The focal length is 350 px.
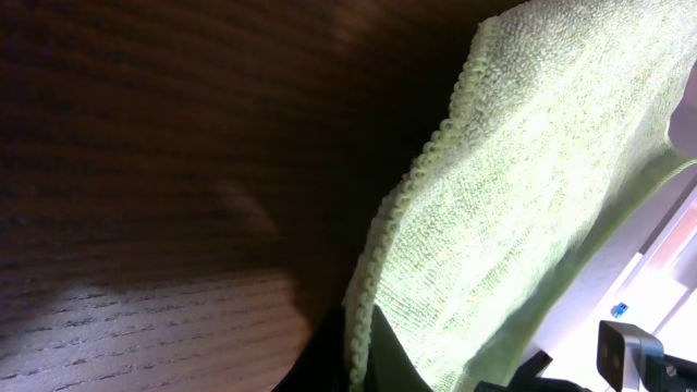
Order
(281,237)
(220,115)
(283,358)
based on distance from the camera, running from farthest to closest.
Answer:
(283,358)
(281,237)
(220,115)

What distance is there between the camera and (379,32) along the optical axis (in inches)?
3.00

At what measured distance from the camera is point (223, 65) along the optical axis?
0.198ft

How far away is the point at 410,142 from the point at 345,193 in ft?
0.079

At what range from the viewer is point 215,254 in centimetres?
8.0

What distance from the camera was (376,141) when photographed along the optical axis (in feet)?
0.306

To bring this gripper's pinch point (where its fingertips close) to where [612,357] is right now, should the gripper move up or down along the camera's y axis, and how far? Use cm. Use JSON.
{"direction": "down", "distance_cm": 8.1}

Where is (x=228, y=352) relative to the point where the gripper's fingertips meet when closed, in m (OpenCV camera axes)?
(-0.034, 0.010, 0.004)

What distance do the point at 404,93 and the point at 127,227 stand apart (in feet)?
0.225

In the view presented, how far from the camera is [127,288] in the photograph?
0.070 m

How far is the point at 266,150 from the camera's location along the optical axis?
0.244 ft

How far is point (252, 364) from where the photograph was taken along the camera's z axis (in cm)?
11.0

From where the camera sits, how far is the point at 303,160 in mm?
82

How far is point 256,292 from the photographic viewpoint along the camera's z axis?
94 millimetres

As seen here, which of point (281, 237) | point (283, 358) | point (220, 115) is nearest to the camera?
point (220, 115)

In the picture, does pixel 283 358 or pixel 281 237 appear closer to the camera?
pixel 281 237

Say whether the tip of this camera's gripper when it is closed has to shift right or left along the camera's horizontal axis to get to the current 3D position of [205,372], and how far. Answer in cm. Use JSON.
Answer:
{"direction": "left", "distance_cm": 4.0}

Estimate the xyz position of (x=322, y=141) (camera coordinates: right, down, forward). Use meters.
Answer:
(-0.006, -0.013, 0.082)

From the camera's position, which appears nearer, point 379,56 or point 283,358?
point 379,56

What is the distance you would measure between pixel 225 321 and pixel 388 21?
0.274 ft

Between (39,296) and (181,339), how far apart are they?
0.033 m

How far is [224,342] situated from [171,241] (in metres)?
0.040

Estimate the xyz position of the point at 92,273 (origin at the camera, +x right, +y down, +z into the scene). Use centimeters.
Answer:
(-4.8, 1.4, 6.4)

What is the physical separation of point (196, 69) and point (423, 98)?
0.194 ft

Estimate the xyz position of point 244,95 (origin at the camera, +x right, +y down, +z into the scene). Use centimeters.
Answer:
(-2.0, -1.9, 6.5)

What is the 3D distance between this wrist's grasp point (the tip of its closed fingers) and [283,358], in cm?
3.8
